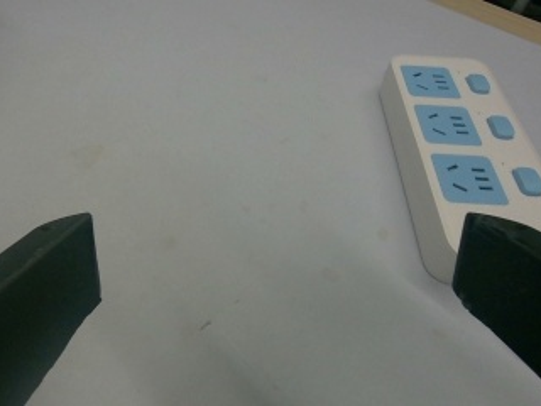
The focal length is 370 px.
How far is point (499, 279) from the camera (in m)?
0.079
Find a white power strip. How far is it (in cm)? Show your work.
Pixel: (470, 166)
Edge pixels: (403, 179), (531, 146)
Size in pixels = sqrt((531 - 403)^2 + (179 - 146)^2) = 132 px
Physical size ≈ 7.6 cm
Distance from the camera = focal length * physical size / size in pixels = 370 * 7.6 / 132 = 21.3 cm
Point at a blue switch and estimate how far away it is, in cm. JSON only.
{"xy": [479, 83], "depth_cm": 24.6}
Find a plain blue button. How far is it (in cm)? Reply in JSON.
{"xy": [528, 180], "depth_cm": 19.8}
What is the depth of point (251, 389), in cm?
16.1
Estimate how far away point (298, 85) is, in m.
0.289
